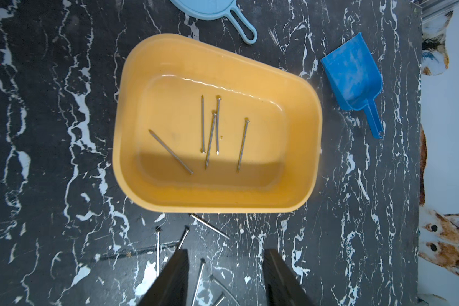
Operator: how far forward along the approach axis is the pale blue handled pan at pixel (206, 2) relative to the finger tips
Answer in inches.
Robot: 9.7
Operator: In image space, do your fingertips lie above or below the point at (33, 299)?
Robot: above
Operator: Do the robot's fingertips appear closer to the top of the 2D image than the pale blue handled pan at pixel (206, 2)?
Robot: no
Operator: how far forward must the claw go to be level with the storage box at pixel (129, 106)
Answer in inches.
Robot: 4.7
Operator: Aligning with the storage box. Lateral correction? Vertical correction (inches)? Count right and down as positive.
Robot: (-3.8, -1.7)
